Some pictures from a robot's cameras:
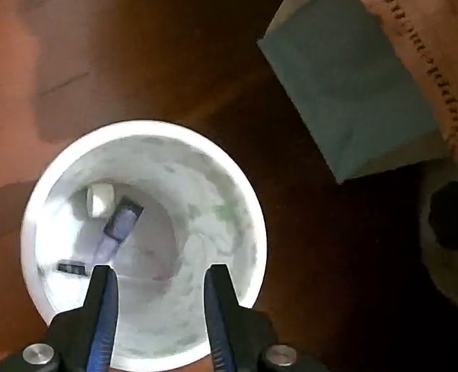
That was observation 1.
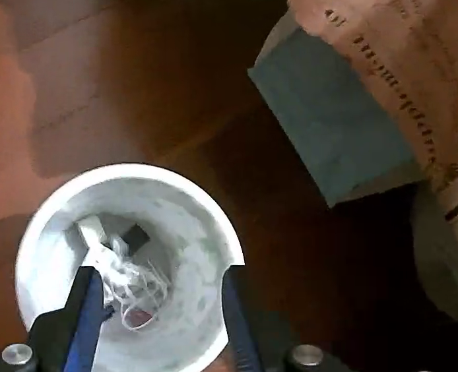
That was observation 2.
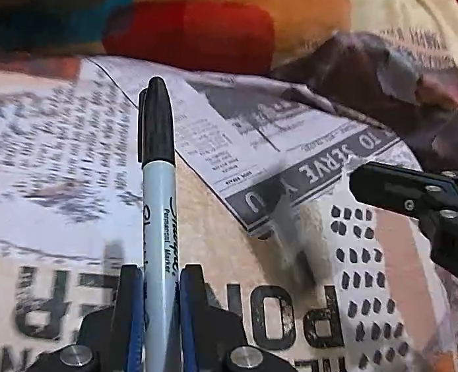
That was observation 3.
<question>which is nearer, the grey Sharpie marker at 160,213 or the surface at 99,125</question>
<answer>the grey Sharpie marker at 160,213</answer>
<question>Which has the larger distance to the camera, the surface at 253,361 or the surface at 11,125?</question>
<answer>the surface at 11,125</answer>
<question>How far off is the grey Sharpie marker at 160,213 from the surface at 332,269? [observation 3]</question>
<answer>16.9 cm</answer>
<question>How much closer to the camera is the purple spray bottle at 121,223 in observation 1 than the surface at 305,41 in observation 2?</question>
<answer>6.8 cm</answer>
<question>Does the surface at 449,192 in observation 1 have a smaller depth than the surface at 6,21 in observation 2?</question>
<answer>yes</answer>
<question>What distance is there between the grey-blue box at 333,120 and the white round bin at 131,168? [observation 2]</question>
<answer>31.2 cm</answer>
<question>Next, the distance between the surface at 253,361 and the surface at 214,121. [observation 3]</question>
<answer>24.8 cm</answer>
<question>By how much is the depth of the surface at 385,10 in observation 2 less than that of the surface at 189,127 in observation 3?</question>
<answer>6.4 cm</answer>
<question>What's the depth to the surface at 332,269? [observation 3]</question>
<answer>26.1 cm</answer>
